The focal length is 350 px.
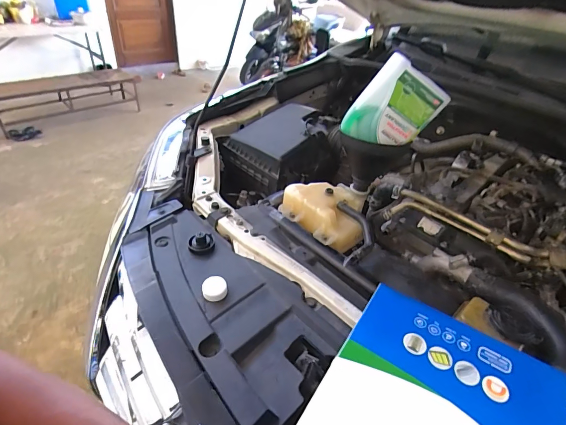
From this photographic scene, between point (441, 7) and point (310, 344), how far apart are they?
1.185 meters

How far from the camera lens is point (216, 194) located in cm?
77.8

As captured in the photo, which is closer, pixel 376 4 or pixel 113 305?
pixel 113 305

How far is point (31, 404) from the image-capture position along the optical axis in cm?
30.8

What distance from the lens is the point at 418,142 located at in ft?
3.881

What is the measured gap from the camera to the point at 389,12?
4.198 ft

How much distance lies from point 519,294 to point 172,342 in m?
0.605

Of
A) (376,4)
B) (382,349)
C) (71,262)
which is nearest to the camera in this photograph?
(382,349)

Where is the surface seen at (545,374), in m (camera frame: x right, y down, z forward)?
(0.327, 0.201, 0.433)

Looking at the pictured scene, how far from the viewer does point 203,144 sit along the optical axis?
915 mm

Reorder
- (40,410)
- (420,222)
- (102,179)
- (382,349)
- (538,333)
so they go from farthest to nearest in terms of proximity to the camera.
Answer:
(102,179)
(420,222)
(538,333)
(382,349)
(40,410)

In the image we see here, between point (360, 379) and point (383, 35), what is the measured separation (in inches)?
54.71

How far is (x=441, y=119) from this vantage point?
1285 mm

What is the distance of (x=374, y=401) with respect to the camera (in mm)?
398

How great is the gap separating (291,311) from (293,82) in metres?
0.929

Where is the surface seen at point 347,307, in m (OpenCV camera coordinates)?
(0.105, 0.156, 0.573)

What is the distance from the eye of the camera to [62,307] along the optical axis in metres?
1.659

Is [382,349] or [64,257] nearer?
[382,349]

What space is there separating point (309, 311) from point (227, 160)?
1.947ft

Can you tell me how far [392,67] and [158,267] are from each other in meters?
0.547

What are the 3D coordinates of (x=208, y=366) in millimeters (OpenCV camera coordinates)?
(-104, 214, 485)

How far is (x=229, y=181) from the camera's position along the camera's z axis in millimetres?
1062

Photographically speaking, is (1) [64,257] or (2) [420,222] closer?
(2) [420,222]
